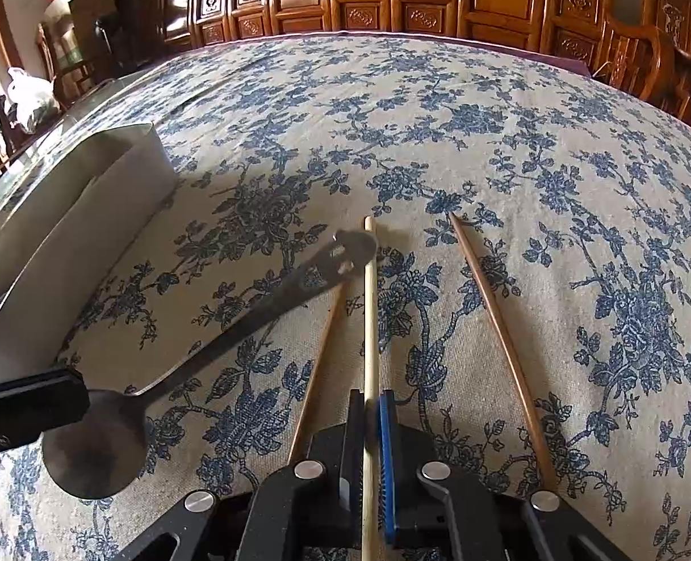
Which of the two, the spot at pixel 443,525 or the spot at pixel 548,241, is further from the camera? spot at pixel 548,241
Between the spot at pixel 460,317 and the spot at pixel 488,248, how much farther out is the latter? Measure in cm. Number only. 2.3
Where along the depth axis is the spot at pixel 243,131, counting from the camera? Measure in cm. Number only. 28.5
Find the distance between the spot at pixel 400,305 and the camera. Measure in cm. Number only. 15.5
